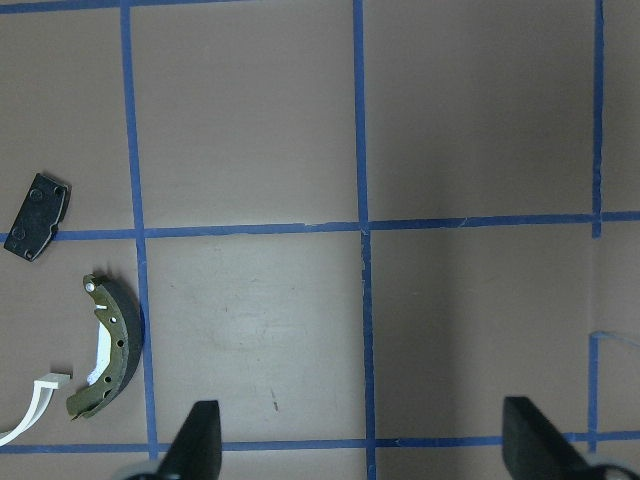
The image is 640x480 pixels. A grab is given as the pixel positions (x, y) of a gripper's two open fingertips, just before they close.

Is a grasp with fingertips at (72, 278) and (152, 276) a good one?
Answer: No

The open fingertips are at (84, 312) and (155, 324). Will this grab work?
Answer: Yes

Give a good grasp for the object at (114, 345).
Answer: [[80, 354], [159, 352]]

